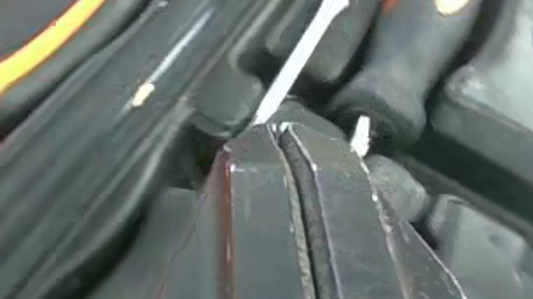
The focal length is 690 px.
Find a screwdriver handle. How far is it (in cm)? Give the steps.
Position in the image: (430, 6)
Edges: (380, 19), (454, 55)
Apparent size = sqrt((454 - 380)**2 + (55 - 19)**2) = 82 px
Actual size ~ 2.3 cm
Distance = focal length * actual size / apparent size = 690 * 2.3 / 82 = 19.4 cm
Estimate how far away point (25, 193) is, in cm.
13.2
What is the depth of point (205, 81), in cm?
16.7
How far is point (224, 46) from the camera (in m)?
0.174
